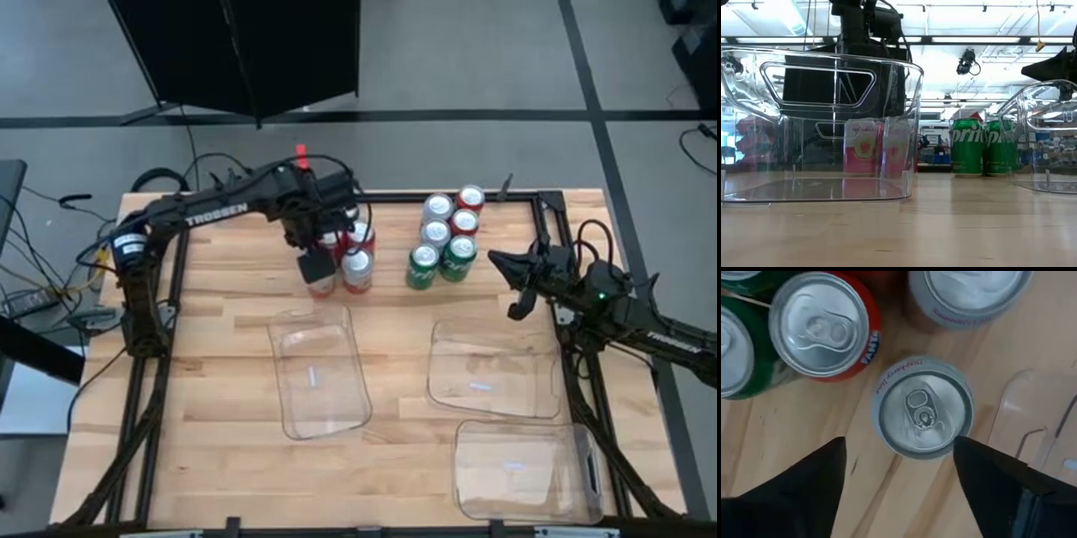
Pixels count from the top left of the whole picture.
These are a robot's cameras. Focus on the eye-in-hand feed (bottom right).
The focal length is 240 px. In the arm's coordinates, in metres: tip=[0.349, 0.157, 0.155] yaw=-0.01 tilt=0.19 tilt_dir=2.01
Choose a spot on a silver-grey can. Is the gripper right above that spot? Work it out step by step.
Silver-grey can: pixel (923, 408)
Where the gripper would land: (897, 429)
Error right in the picture ≈ 0.014 m
Error up in the picture ≈ 0.013 m
Picture right, in the arm's axes = (cos(yaw), sin(yaw)) = (cos(-0.01), sin(-0.01)) = (1.000, -0.010)
Picture up, in the arm's axes = (-sin(yaw), cos(yaw)) = (0.010, 1.000)
Move = error right · picture right + error up · picture up = 0.014 · (1.000, -0.010) + 0.013 · (0.010, 1.000) = (0.014, 0.013) m
Target = tip + move = (0.349, 0.157) + (0.014, 0.013) = (0.363, 0.170) m
Distance to move = √(0.014² + 0.013²) = 0.019 m
Lined up (within 0.02 m)? 0.019 < 0.02, so yes
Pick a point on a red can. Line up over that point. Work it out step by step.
Red can: pixel (822, 325)
Where the gripper would land: (897, 429)
Error right in the picture ≈ -0.041 m
Error up in the picture ≈ 0.059 m
Picture right, in the arm's axes = (cos(yaw), sin(yaw)) = (cos(-0.01), sin(-0.01)) = (1.000, -0.010)
Picture up, in the arm's axes = (-sin(yaw), cos(yaw)) = (0.010, 1.000)
Move = error right · picture right + error up · picture up = -0.041 · (1.000, -0.010) + 0.059 · (0.010, 1.000) = (-0.040, 0.059) m
Target = tip + move = (0.349, 0.157) + (-0.040, 0.059) = (0.309, 0.216) m
Distance to move = √((-0.040)² + 0.059²) = 0.071 m
Lined up to begin with (within 0.02 m)? 0.071 ≥ 0.02, so no
